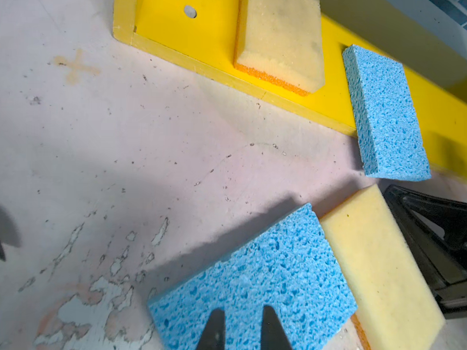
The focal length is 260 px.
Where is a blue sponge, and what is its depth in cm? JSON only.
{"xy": [389, 137], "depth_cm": 23.2}
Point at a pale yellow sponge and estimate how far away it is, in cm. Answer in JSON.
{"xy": [278, 46], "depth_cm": 19.1}
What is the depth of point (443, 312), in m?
0.21
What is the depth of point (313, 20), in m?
0.22
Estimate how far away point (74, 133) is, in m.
0.15
